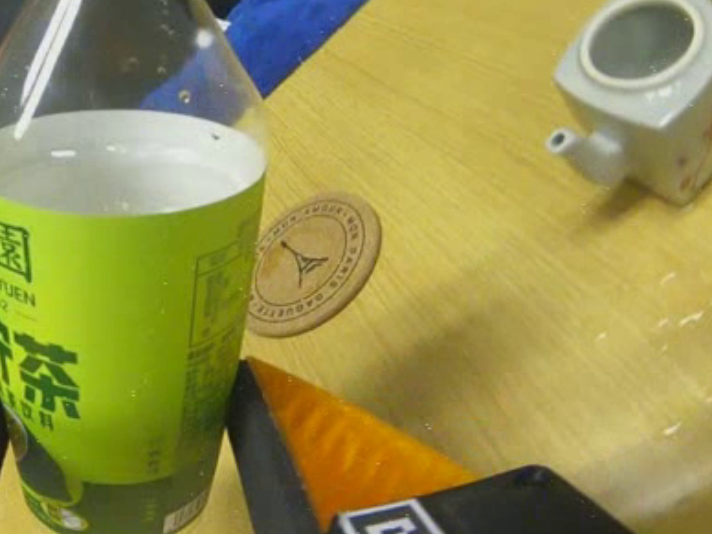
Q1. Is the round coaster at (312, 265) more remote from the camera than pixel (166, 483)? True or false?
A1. True

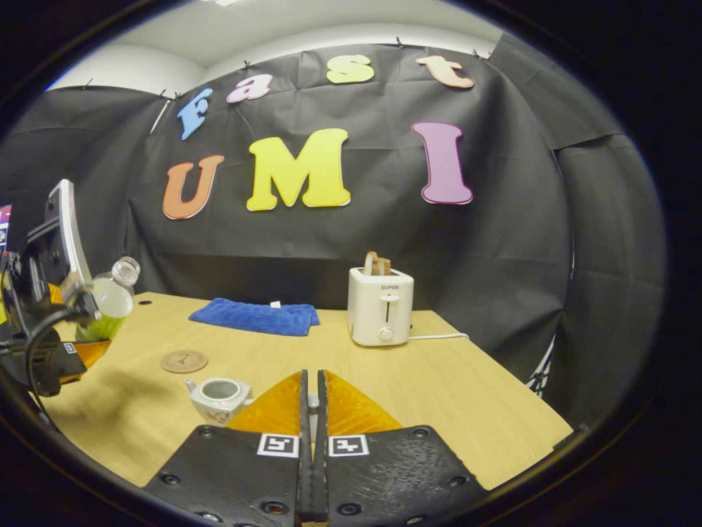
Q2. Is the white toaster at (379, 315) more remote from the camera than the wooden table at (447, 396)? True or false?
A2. True

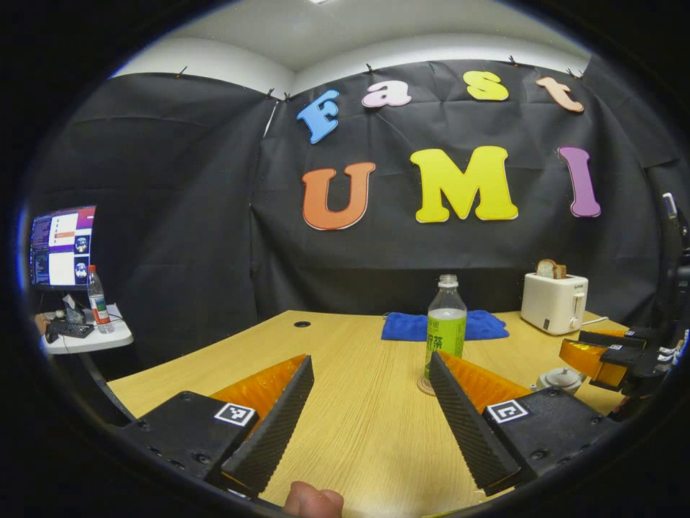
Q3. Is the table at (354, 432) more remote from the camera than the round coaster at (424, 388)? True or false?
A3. False

